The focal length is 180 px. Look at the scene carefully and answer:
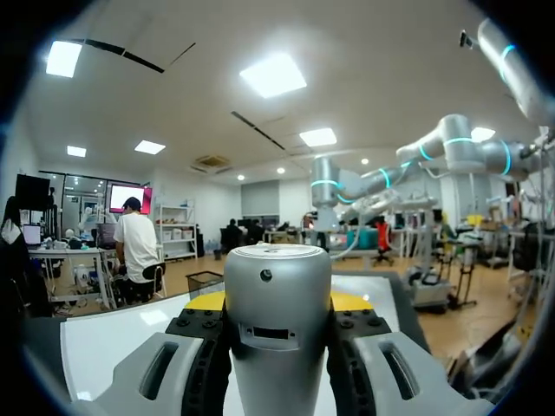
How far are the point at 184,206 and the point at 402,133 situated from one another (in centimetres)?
562.7

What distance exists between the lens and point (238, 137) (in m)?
3.206

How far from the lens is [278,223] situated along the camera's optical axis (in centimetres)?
559.0

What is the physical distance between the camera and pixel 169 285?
2438 mm

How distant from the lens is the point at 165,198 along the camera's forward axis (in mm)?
4294

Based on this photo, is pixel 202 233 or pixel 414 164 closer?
pixel 414 164

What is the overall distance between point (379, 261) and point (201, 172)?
5356 mm

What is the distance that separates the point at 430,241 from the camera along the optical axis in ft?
5.355

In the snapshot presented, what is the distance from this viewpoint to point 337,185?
644 millimetres

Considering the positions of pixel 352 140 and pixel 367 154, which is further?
pixel 367 154

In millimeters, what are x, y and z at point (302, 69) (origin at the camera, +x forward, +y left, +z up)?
(1571, -226, 1617)

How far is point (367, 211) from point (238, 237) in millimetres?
4684

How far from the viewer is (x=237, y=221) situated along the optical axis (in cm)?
606.4

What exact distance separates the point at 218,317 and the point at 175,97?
2.707m

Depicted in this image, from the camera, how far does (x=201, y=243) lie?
5.064 meters

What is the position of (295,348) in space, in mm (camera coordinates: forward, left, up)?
(64, -6, -59)

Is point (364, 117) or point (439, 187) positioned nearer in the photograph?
point (364, 117)

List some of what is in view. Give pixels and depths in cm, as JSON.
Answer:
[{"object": "probe", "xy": [277, 321], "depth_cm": 6.6}]
